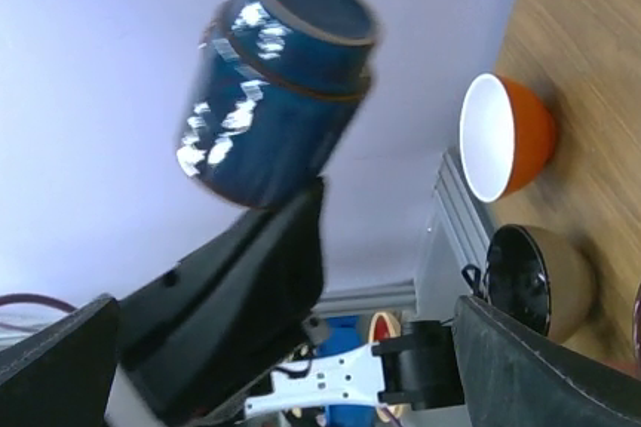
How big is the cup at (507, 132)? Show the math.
True span ~ 9.9 cm
Edge pixels: (507, 79), (507, 193)
Apparent span = 193 - 79 = 114 px
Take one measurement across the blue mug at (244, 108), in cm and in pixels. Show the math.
True span ~ 5.8 cm
Edge pixels: (195, 85), (332, 150)
Apparent span = sqrt((332 - 195)**2 + (150 - 85)**2) = 152 px
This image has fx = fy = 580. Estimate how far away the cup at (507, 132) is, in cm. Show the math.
Depth = focal length * true span / apparent span = 580 * 9.9 / 114 = 50.4 cm
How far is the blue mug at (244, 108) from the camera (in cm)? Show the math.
Depth = focal length * true span / apparent span = 580 * 5.8 / 152 = 22.1 cm
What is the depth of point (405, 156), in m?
0.786
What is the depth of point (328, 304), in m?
0.996
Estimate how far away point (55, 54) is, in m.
0.613
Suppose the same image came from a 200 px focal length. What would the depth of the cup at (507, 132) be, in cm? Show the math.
Depth = focal length * true span / apparent span = 200 * 9.9 / 114 = 17.4 cm
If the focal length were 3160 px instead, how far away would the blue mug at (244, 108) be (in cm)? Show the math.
Depth = focal length * true span / apparent span = 3160 * 5.8 / 152 = 120.6 cm
